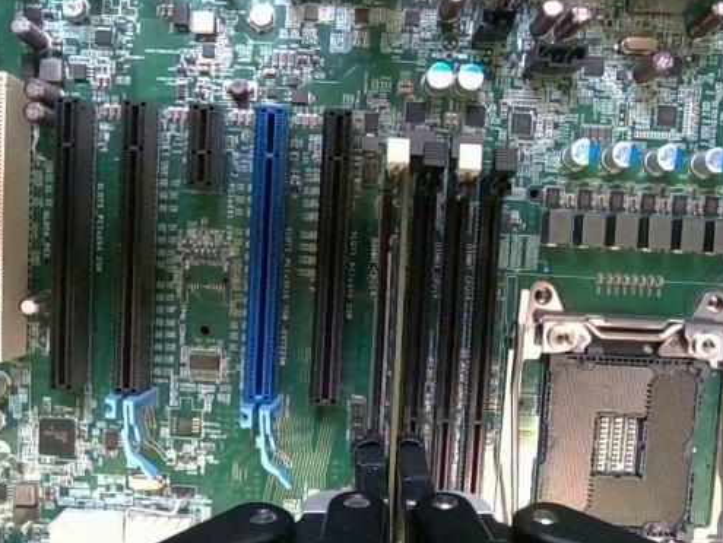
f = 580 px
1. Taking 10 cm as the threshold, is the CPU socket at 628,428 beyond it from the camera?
Yes.
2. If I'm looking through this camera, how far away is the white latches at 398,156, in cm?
About 16.4 cm.
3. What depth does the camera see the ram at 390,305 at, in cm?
About 18.2 cm.
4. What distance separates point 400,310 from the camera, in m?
About 0.180 m.
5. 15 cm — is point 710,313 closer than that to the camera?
No.
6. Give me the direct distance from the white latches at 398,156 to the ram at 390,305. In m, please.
About 0.047 m.
